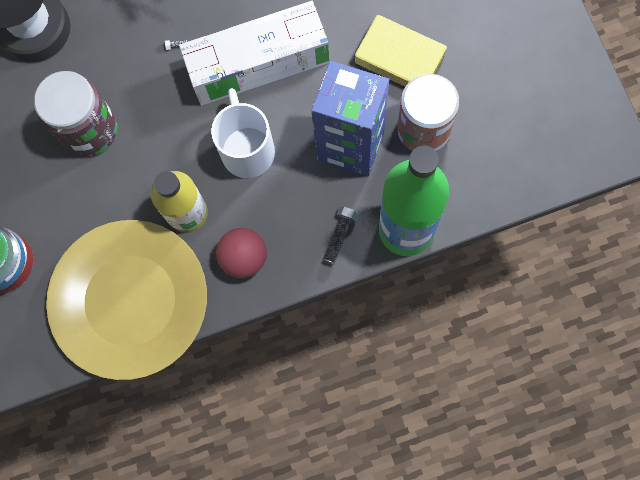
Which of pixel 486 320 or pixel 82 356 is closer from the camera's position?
pixel 82 356

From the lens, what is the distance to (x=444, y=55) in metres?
1.266

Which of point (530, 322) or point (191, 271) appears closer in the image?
point (191, 271)

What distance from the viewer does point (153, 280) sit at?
47.69 inches

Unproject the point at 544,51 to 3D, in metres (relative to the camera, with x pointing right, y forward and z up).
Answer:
(0.318, 1.271, 0.267)

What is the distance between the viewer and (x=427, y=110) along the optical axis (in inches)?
44.91

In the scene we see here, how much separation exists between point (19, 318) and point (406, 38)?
654mm

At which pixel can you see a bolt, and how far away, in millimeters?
(340, 232), 1204 millimeters

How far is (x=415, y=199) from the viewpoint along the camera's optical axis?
0.997 metres

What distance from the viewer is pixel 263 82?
4.152 ft

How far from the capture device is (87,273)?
1.214m

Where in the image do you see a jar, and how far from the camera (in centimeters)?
(75, 113), 114.6 centimeters

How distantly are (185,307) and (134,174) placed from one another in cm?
20.6

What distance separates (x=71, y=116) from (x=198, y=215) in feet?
0.672

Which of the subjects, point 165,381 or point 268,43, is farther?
point 165,381

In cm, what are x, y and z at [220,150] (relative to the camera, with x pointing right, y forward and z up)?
(-12.9, 116.0, 11.6)

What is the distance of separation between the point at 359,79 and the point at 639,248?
3.578ft

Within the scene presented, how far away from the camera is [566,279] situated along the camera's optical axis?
1.917 metres

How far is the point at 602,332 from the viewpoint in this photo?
188.9 centimetres
